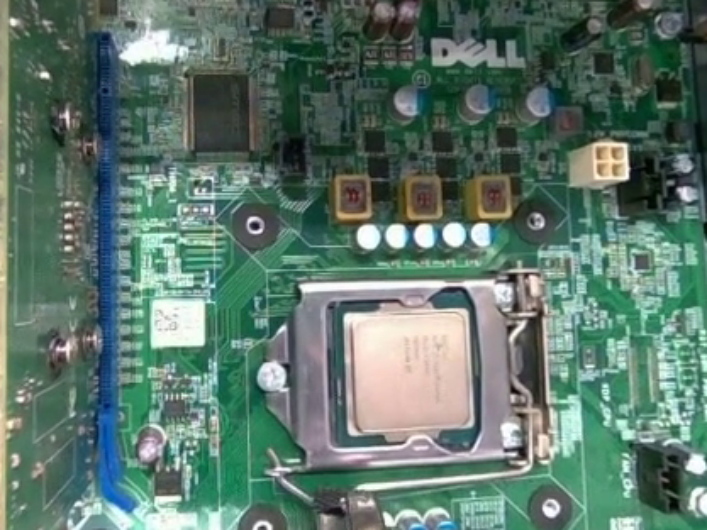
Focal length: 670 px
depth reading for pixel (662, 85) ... 19 cm
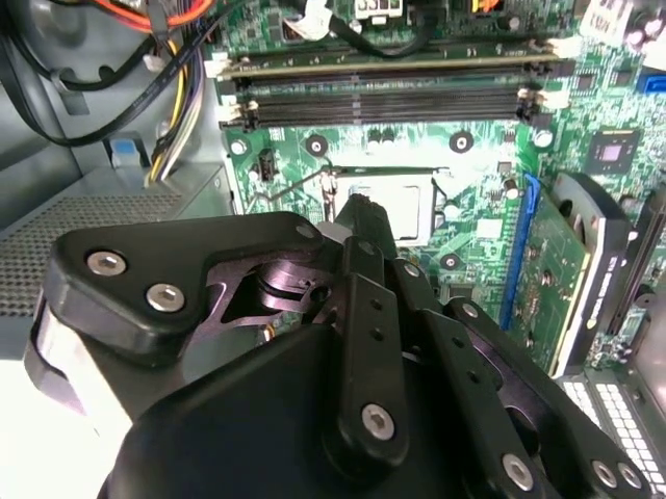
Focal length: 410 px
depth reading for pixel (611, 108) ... 19 cm
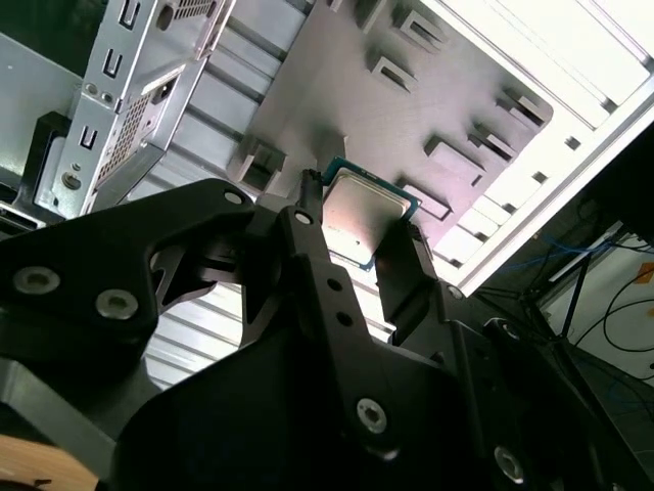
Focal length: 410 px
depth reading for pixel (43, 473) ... 84 cm
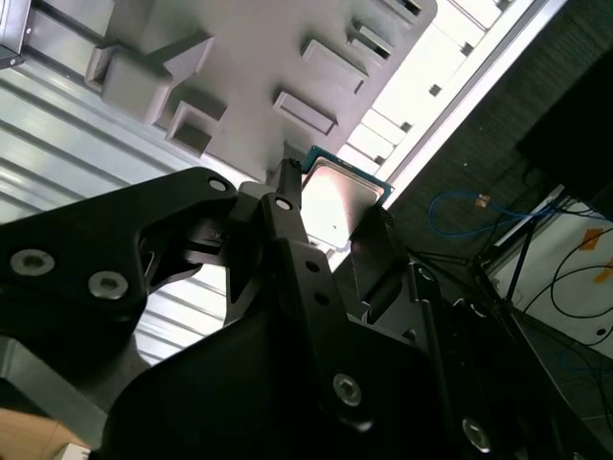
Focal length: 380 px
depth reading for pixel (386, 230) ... 14 cm
